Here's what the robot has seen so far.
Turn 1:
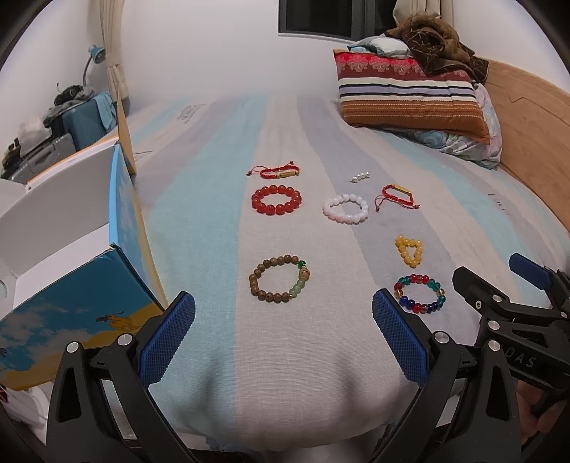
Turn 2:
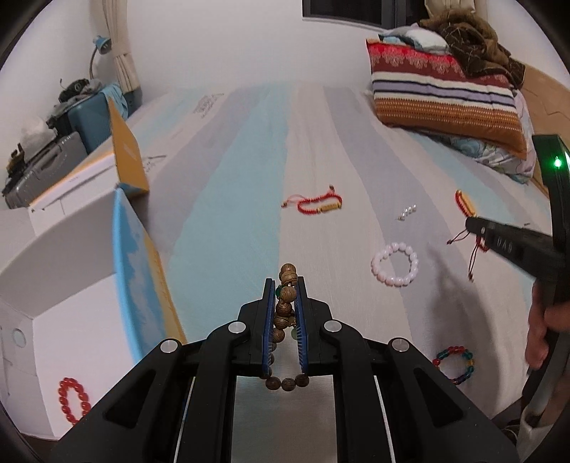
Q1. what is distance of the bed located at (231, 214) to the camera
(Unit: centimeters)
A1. Approximately 33.0 centimeters

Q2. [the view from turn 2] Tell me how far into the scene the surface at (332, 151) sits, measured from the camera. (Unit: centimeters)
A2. Approximately 49.5 centimeters

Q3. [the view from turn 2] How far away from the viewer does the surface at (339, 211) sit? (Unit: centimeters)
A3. Approximately 33.1 centimeters

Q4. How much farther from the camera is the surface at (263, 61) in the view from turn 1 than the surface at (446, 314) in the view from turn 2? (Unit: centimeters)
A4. 72.3 centimeters

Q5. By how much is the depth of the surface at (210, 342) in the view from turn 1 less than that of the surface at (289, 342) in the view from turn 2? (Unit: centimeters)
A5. 3.2 centimeters

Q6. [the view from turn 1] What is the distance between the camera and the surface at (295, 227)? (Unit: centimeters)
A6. Approximately 28.1 centimeters

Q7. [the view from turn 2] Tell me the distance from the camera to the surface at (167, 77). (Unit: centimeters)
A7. Approximately 86.8 centimeters

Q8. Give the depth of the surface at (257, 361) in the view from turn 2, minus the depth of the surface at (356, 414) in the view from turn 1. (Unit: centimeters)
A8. -6.0 centimeters

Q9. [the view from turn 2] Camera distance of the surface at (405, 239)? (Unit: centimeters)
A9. Approximately 28.9 centimeters

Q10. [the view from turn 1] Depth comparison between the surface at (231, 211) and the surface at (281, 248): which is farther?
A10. The surface at (231, 211)

